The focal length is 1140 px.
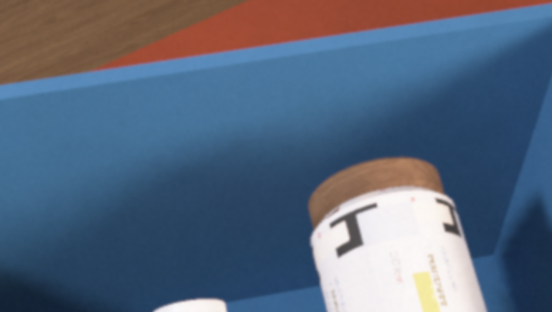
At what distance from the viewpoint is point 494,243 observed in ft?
2.278

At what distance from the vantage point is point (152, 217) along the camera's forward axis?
0.595 m

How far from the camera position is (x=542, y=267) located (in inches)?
24.44

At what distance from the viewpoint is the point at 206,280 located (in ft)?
2.161

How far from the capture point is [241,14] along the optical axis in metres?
0.828

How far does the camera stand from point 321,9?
83.2 cm

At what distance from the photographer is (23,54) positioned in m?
2.003
